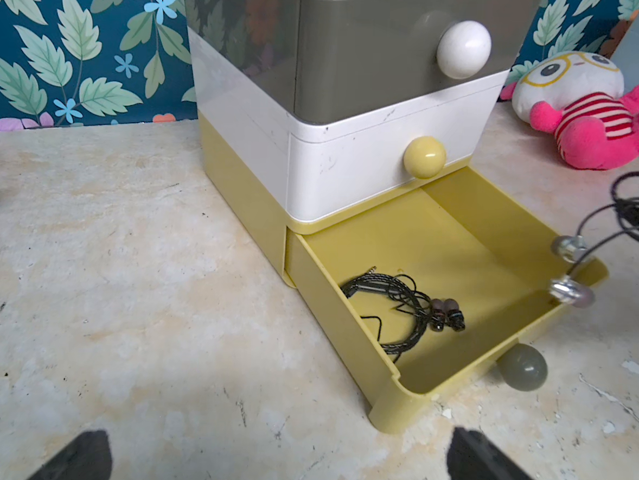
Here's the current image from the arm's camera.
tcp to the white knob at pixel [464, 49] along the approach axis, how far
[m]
0.167 meters

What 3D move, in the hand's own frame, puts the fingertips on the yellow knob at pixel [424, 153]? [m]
0.097 meters right, 0.025 meters up, 0.192 meters forward

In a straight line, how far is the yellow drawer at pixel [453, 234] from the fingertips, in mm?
319 millimeters

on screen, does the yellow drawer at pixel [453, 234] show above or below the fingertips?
above

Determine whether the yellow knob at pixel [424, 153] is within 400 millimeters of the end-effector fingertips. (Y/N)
Y

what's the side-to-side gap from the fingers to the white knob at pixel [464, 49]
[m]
0.101 meters right

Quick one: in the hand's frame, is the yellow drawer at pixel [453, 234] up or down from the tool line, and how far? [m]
0.069 meters down

